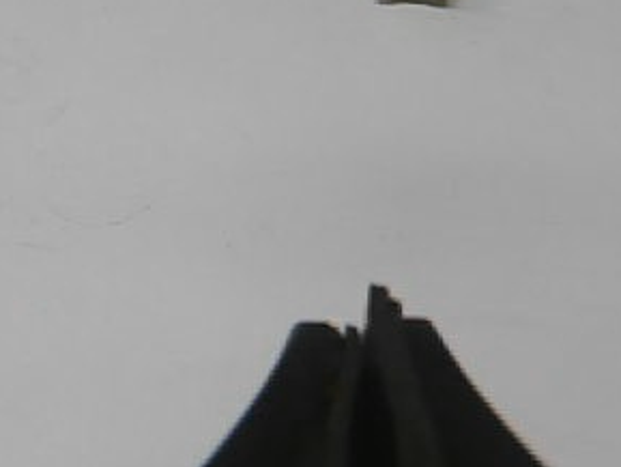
As far as I can tell, the point at (347, 207) is 0.40m from the camera.
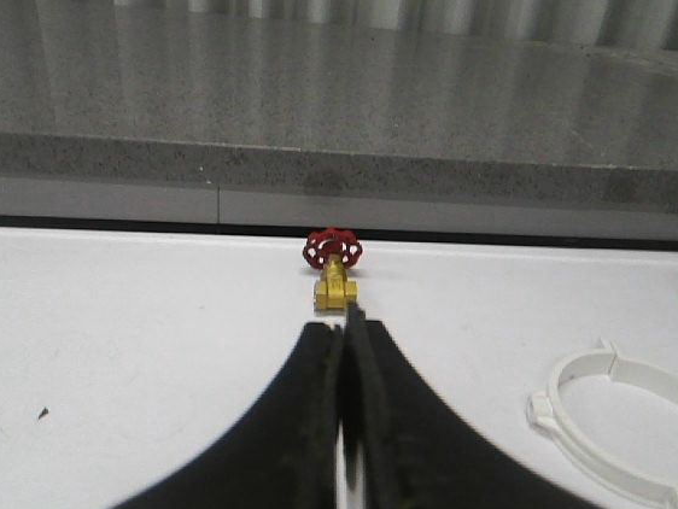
As far as I can tell, the point at (391, 130) is 0.59m from the camera.
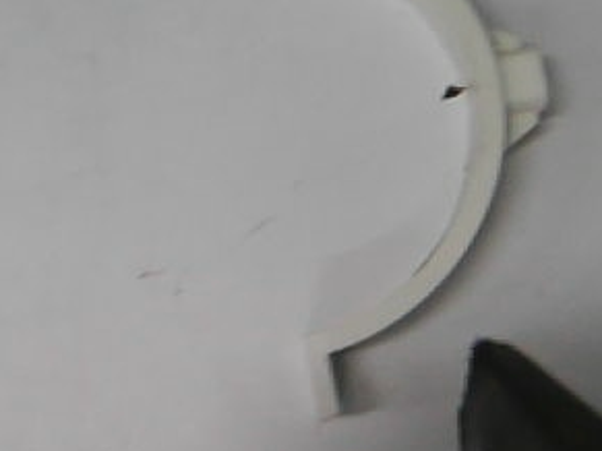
As far as I can tell, the point at (379, 441) is 0.28m from the camera.
